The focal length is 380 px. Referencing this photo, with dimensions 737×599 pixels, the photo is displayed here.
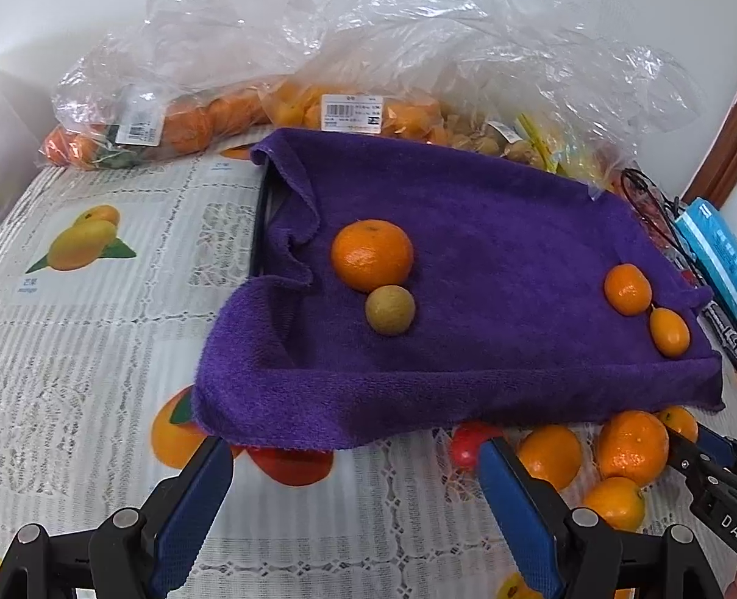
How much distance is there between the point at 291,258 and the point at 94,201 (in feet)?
0.608

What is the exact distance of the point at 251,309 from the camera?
14.2 centimetres

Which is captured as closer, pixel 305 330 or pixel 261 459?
pixel 261 459

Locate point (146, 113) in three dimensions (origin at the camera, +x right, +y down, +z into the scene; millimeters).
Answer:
(-167, -148, 227)

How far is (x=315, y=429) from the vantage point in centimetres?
13.3

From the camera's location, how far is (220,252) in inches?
8.27

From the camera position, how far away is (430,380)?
0.138 meters

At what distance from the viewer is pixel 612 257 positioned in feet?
0.966

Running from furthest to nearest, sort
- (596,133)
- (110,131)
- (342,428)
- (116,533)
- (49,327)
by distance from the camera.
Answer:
(596,133) > (110,131) > (49,327) > (342,428) > (116,533)

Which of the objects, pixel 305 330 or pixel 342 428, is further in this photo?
pixel 305 330

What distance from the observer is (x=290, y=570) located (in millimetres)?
113

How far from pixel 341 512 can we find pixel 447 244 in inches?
7.01

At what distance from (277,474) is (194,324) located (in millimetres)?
87

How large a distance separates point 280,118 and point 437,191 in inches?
6.40

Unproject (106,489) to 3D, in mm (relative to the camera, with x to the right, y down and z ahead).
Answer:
(-110, 76, 114)

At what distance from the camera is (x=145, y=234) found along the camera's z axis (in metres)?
0.211

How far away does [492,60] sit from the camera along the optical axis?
0.259 m

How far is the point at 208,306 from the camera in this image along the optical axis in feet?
0.603

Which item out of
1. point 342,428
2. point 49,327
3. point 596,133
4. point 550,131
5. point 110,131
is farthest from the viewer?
point 550,131

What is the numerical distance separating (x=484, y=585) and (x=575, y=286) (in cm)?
21.3

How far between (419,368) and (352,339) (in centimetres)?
3.6

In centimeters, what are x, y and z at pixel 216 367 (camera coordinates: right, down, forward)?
(-5.7, 2.5, 13.2)

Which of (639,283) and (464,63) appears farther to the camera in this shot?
(464,63)
